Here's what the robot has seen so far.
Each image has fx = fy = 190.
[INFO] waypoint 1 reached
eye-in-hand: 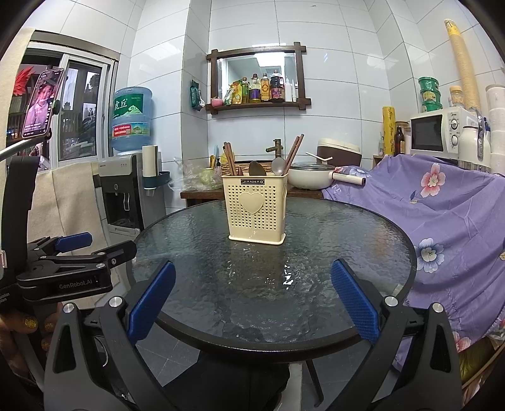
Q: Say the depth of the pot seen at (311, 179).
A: It's roughly 96.6 centimeters from the lens.
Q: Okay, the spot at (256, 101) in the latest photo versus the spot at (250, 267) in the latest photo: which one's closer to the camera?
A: Pretty sure it's the spot at (250, 267) in the latest photo.
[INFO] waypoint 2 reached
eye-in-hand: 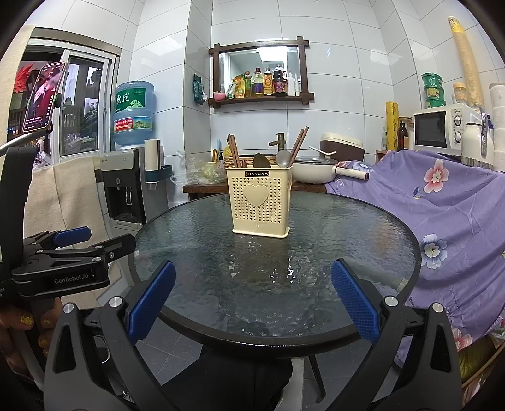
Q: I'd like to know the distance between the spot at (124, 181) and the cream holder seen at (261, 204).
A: 88.7 centimeters or so.
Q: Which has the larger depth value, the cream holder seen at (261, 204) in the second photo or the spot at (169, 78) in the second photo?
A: I'd go with the spot at (169, 78) in the second photo.
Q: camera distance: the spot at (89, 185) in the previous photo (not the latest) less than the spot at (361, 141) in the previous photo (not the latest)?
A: yes
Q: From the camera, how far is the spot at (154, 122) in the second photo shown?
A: It's roughly 107.5 centimeters from the lens.
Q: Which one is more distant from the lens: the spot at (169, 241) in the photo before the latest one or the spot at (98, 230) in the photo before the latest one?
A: I'd go with the spot at (98, 230) in the photo before the latest one.
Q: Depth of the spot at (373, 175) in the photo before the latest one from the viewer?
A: It's roughly 90.8 centimeters from the lens.
